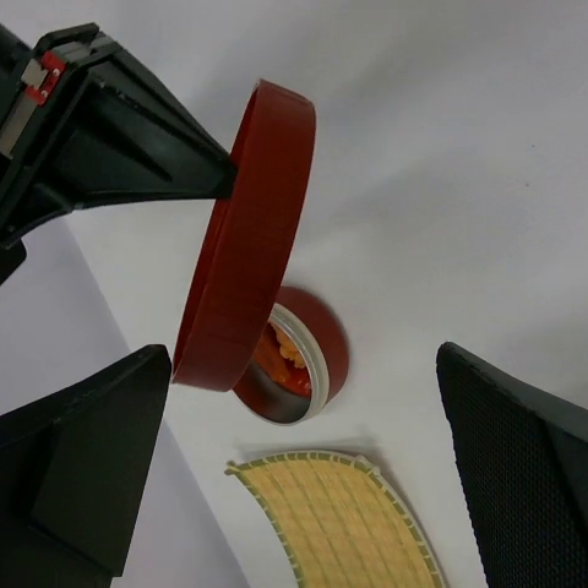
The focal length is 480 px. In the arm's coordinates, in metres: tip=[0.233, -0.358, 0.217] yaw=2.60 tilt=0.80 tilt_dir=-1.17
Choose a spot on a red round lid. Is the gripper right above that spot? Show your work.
Red round lid: pixel (250, 233)
Spot straight below the gripper: (515, 219)
Gap right in the image ≈ -0.023 m
Gap up in the image ≈ 0.035 m (measured in the arm's xy plane; from this camera angle, the point appears below the landing spot)
Image right, in the arm's axes = (cos(yaw), sin(yaw)) = (cos(2.60), sin(2.60)) = (-0.857, 0.516)
Image up, in the arm's axes = (-sin(yaw), cos(yaw)) = (-0.516, -0.857)
Move = gap right * image right + gap up * image up = -0.023 * (-0.857, 0.516) + 0.035 * (-0.516, -0.857) = (0.002, -0.042) m
Goal = tip + move = (0.233, -0.358) + (0.002, -0.042) = (0.235, -0.400) m
Distance to move = sqrt(0.002^2 + (-0.042)^2) = 0.042 m
Lined up (within 0.02 m)? 0.042 >= 0.02, so no
